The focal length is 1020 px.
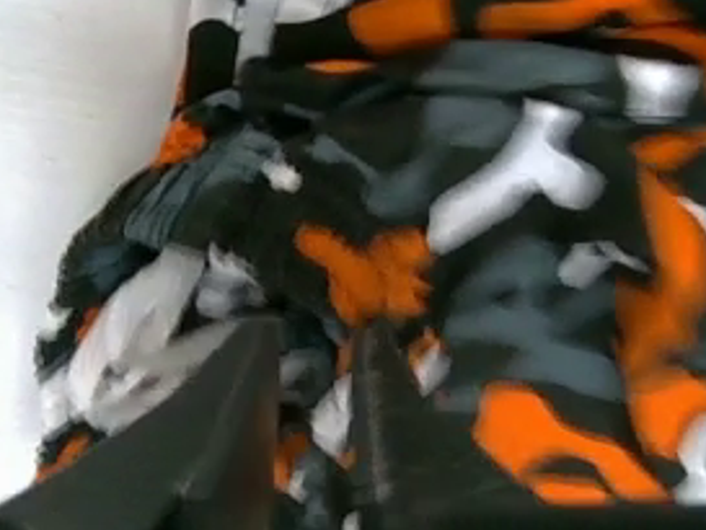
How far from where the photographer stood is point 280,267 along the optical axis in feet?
0.65

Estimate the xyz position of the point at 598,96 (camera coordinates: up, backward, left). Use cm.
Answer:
(3.6, -21.4, -5.2)

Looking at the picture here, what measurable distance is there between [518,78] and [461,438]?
126 mm

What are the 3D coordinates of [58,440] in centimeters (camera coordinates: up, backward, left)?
(-4.4, -25.5, 7.4)

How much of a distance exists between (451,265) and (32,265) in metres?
0.11

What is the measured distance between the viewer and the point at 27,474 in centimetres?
31.2

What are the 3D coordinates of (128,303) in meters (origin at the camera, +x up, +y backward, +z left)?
(-0.008, -0.223, 0.049)

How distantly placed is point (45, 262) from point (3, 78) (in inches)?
2.09

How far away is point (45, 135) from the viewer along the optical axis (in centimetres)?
24.2

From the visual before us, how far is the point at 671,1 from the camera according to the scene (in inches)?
8.11

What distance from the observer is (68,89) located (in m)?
0.23

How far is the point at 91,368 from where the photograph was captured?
0.23 metres

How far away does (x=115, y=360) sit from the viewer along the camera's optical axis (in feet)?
0.75

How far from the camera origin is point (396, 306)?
0.688ft

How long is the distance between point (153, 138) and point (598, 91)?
105mm

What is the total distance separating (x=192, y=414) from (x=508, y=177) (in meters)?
0.12

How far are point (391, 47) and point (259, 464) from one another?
11.1cm

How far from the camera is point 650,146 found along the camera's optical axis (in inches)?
8.87
